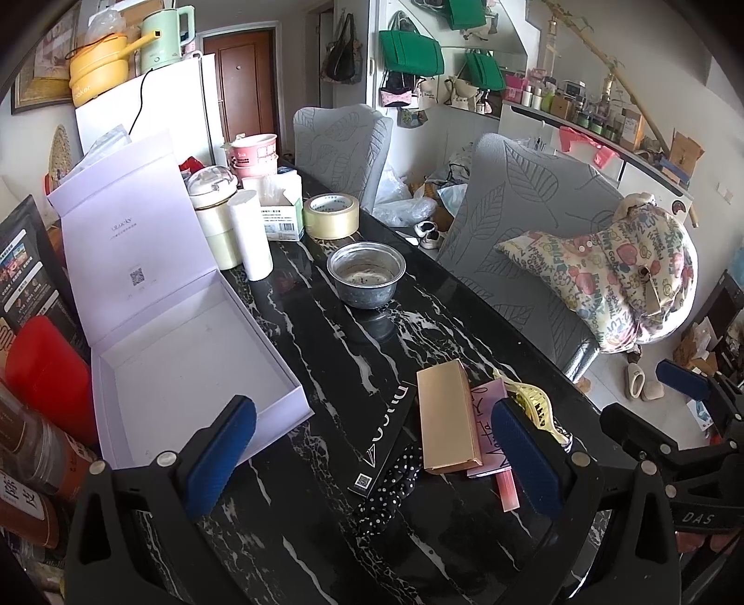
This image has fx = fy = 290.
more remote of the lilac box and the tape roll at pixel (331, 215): the tape roll
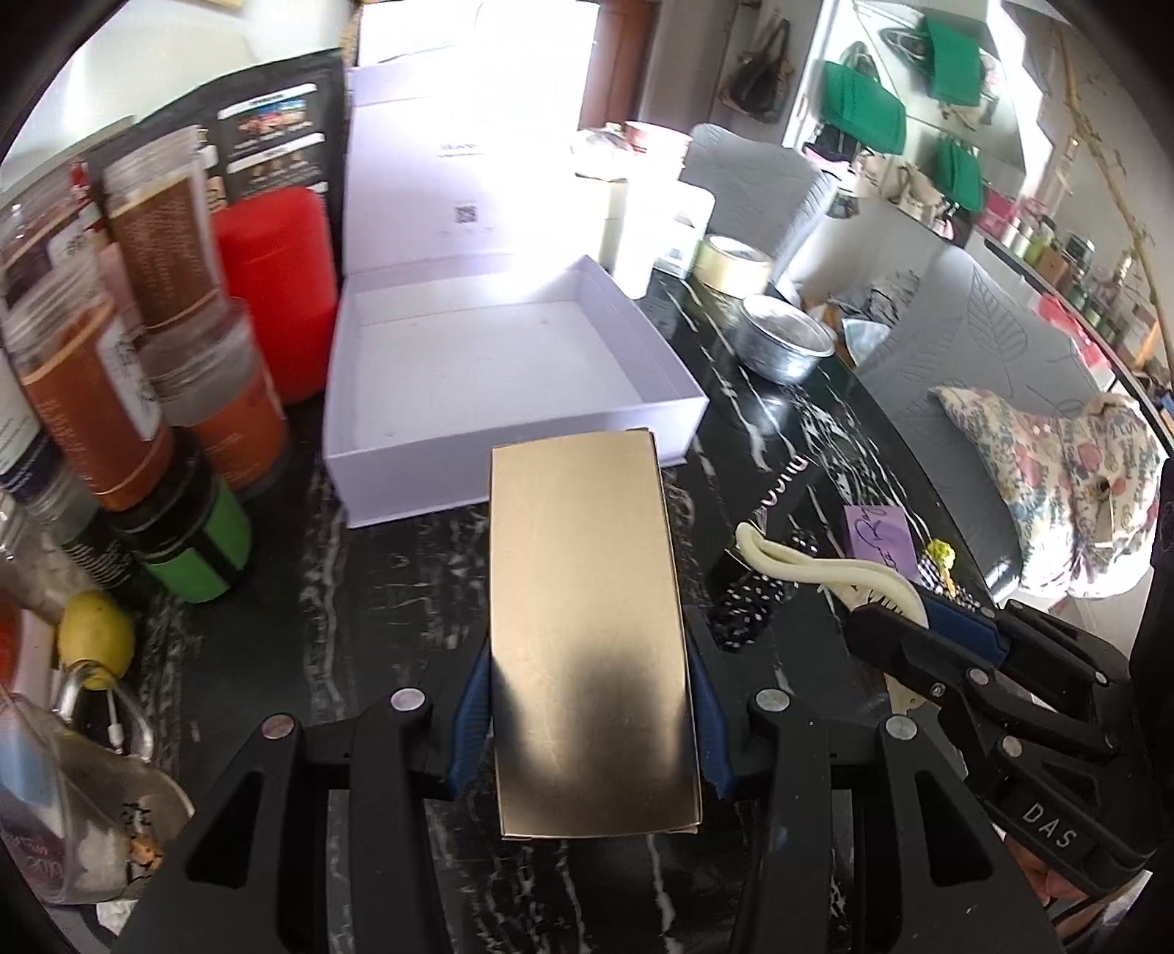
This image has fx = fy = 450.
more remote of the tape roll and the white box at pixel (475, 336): the tape roll
